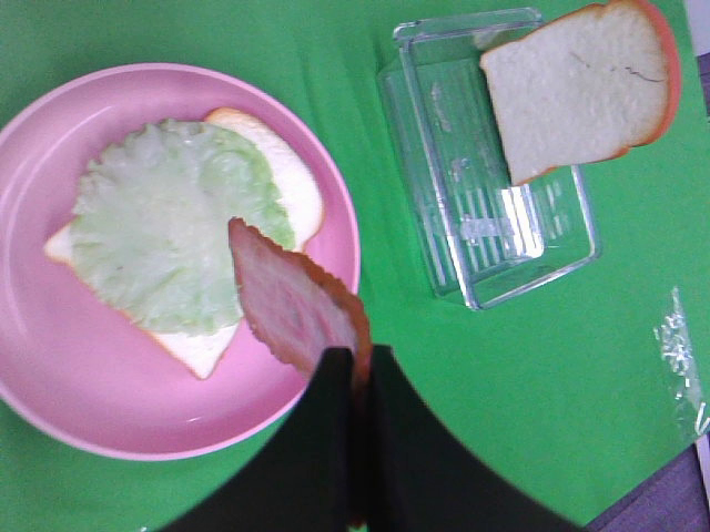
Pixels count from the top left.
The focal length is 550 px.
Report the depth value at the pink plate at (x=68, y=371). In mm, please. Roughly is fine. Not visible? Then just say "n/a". In this image, the depth of the pink plate at (x=68, y=371) is roughly 285 millimeters.
